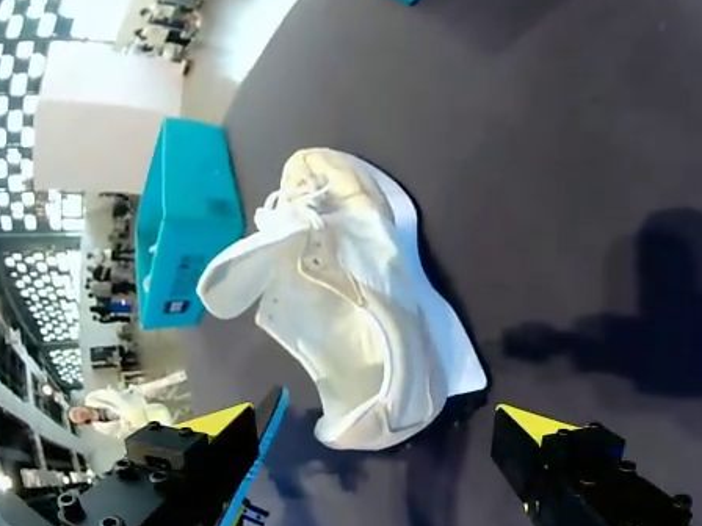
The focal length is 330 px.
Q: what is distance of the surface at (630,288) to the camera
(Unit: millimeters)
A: 151 mm
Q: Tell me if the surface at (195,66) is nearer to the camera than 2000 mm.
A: no
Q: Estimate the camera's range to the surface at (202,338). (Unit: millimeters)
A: 697 mm
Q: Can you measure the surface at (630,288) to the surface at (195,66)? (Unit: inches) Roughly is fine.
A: 238 in
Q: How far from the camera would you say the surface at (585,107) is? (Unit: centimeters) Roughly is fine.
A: 17 cm
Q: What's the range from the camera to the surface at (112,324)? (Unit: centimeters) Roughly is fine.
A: 575 cm
